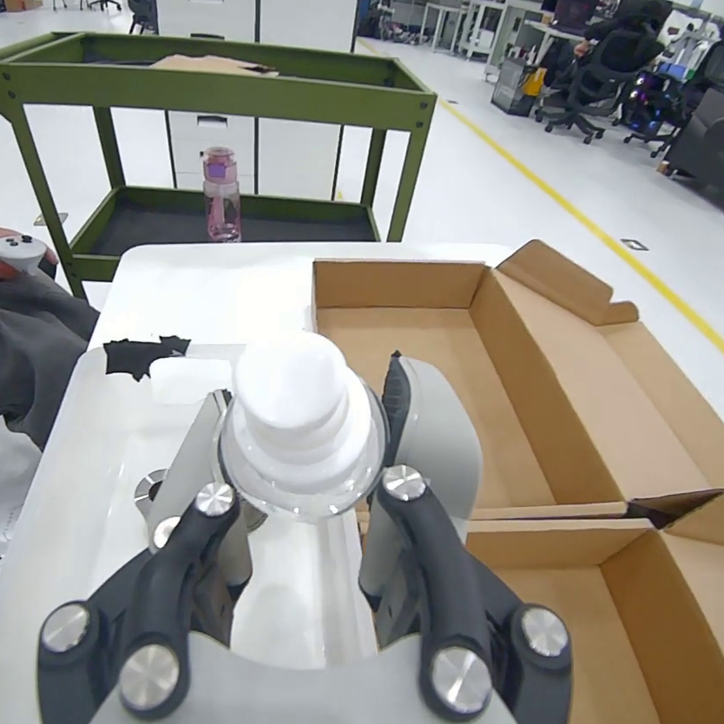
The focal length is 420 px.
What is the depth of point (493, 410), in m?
0.424
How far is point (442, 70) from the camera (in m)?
4.826
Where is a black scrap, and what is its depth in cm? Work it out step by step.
Location: (134, 352)
Edge pixels: (106, 361), (183, 356)
Apparent size = √((183 − 106)² + (361 − 356)²) = 77 px
Real size ≈ 6.0 cm
Depth = focal length × real size ÷ apparent size = 420 × 6.0 ÷ 77 = 32.7 cm
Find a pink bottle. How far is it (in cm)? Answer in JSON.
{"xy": [220, 195], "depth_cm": 84.4}
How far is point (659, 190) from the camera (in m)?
2.774
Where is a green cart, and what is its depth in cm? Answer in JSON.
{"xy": [199, 82], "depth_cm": 59.8}
